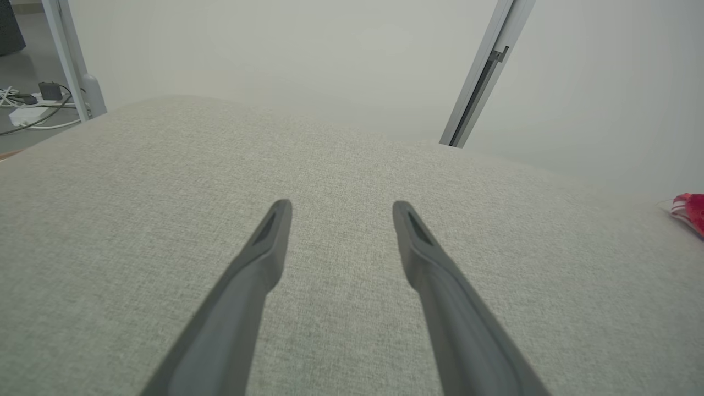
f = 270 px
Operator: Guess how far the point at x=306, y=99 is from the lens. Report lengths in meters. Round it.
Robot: 0.71 m, roughly.
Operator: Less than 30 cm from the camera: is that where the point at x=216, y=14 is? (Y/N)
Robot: N.
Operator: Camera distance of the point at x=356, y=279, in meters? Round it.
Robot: The point at x=356, y=279 sits about 0.19 m away.
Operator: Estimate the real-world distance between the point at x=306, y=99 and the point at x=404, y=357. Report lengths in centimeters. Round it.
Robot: They're about 67 cm apart.
